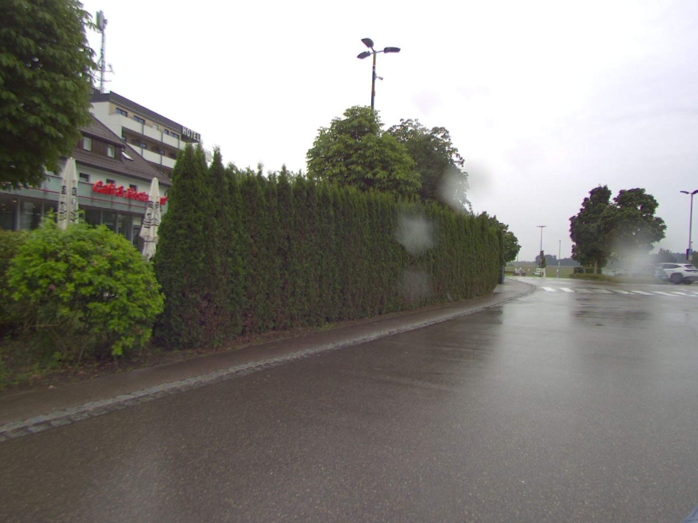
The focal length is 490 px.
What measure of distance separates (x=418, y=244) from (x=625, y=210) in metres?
30.5

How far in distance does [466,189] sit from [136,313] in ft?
78.7

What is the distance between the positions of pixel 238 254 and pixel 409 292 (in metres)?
6.82

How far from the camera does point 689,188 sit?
4862 centimetres

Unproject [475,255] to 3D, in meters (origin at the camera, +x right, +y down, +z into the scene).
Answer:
(4.55, -0.22, 18.08)

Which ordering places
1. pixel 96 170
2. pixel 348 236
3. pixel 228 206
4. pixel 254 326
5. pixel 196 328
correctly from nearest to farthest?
pixel 196 328
pixel 228 206
pixel 254 326
pixel 348 236
pixel 96 170

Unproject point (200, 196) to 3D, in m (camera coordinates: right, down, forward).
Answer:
(-2.24, -0.94, 7.26)

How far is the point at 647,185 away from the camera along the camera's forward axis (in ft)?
125

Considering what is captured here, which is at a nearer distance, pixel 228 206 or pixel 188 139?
pixel 188 139

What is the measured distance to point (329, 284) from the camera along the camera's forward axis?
33.6 feet

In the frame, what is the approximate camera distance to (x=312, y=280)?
9.66 m

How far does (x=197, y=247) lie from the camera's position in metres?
7.14

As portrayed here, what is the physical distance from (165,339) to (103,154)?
105ft

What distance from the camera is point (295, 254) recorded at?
361 inches

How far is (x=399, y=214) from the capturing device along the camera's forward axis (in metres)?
13.0

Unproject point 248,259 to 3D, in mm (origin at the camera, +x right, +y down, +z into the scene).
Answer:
(-1685, -33, 8127)

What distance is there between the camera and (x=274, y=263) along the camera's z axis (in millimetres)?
8645

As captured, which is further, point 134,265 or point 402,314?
point 402,314

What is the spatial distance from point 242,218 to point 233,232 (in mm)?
456

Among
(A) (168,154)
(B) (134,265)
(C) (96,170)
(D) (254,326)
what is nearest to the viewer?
(B) (134,265)

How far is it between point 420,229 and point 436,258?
1296 millimetres

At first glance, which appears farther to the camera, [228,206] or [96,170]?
[96,170]

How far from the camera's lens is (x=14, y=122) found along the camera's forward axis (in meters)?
8.40
